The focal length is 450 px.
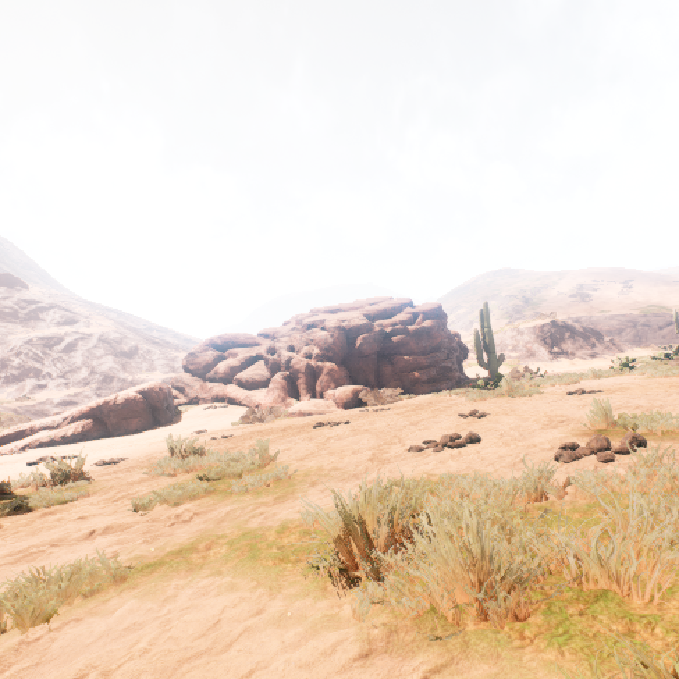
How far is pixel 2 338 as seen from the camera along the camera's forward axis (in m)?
45.5

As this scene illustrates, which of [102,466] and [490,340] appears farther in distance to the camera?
[490,340]

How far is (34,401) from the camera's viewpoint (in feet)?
120

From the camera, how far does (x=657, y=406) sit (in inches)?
209

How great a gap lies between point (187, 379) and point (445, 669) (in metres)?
19.6

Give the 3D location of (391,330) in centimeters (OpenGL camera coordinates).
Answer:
(209, 31, -1726)

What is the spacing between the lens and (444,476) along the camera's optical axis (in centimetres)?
335

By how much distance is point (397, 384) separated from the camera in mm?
15647

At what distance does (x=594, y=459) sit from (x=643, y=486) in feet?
3.06

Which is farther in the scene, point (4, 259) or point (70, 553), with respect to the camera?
point (4, 259)

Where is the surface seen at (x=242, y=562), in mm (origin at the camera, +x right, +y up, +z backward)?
(-492, -1161, -2319)

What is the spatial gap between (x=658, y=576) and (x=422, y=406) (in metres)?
8.74

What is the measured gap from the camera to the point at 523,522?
6.58ft

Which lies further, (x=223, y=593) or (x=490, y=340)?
(x=490, y=340)

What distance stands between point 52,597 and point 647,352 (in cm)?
3461

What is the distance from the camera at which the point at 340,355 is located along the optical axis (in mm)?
16098

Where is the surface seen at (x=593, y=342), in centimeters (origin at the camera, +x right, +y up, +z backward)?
(1751, -30, -2928)

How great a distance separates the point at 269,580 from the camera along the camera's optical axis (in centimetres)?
206

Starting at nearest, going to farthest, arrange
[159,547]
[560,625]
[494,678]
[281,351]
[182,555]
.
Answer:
[494,678]
[560,625]
[182,555]
[159,547]
[281,351]

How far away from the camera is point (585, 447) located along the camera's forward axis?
12.1ft

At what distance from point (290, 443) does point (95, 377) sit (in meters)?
42.5

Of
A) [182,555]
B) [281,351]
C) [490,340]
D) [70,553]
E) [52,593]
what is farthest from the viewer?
[490,340]

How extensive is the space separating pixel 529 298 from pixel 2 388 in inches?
2517
